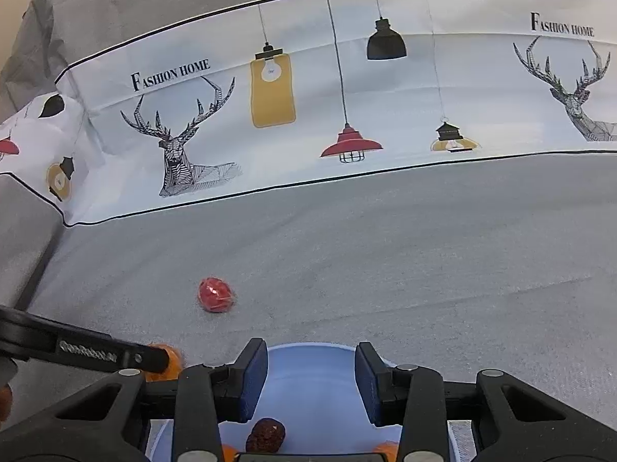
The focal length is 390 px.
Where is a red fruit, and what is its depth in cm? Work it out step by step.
Pixel: (216, 296)
Edge pixels: (216, 277), (216, 313)
Size in the image = 313 - 277 = 36 px
True size ≈ 3.3 cm
Distance from the camera = focal length × true size / size in the image = 390 × 3.3 / 36 = 35.8 cm
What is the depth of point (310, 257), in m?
0.376
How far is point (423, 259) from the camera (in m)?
0.345
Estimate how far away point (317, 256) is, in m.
0.375
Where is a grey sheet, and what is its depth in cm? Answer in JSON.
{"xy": [578, 273], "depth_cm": 29.1}
